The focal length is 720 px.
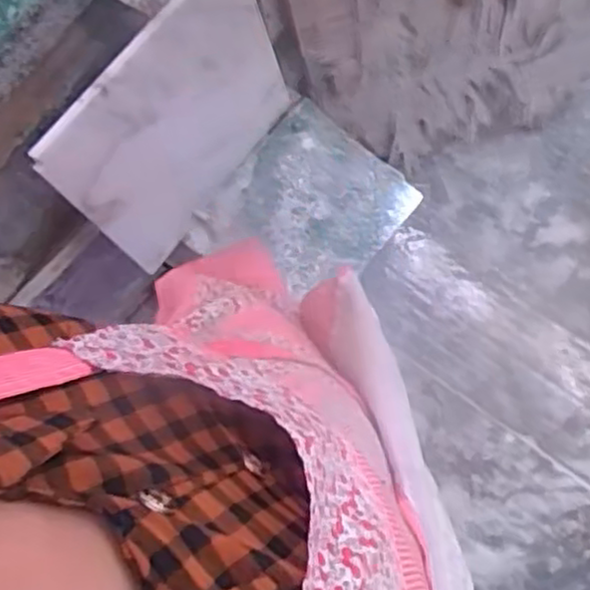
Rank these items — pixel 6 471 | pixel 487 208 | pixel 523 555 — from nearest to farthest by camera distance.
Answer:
pixel 6 471 → pixel 523 555 → pixel 487 208

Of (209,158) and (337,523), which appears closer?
(337,523)

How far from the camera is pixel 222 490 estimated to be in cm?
29.8

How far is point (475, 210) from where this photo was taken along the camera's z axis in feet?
4.530

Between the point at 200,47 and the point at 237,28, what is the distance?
7.1 centimetres

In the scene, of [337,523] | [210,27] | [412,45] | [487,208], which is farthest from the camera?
[487,208]

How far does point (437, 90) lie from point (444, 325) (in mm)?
449

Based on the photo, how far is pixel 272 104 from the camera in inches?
38.74

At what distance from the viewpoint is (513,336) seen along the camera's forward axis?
4.354 ft

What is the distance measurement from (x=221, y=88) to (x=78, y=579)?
0.716m

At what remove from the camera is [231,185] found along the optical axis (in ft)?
3.299

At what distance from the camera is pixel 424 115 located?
3.995 ft

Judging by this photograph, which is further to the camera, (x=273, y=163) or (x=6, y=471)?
(x=273, y=163)

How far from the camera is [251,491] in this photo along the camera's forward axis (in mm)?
311

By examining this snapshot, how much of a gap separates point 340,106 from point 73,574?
100.0cm

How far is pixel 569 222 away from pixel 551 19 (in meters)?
0.433

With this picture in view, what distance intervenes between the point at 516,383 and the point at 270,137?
642 millimetres

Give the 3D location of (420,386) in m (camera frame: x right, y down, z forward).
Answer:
(0.228, 0.163, 1.322)

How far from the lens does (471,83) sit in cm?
117.1

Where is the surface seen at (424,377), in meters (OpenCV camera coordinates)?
(0.237, 0.149, 1.331)

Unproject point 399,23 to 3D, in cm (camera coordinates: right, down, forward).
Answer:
(14.8, -38.8, 99.2)

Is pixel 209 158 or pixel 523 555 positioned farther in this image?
pixel 523 555

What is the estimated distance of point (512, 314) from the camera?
1341mm
